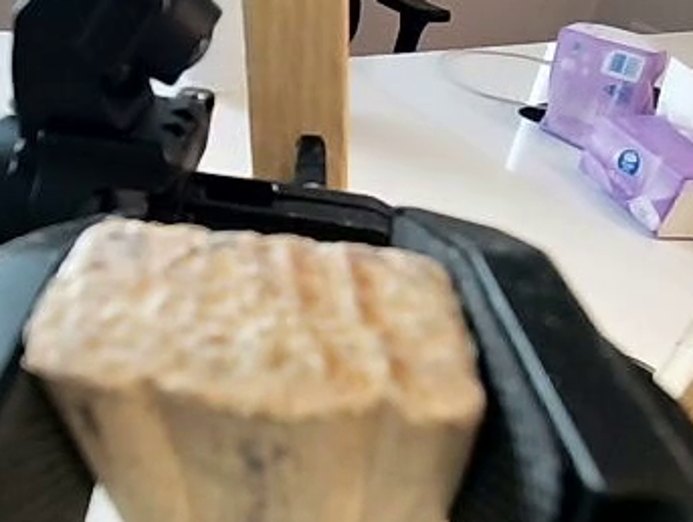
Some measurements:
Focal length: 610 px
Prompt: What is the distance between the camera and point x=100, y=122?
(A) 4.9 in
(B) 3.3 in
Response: (A)

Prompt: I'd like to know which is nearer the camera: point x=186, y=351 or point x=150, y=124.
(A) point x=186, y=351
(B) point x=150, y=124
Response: (A)

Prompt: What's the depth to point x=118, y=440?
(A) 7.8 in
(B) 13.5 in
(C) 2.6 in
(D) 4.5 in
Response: (C)

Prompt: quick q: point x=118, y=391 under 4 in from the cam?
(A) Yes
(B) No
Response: (A)

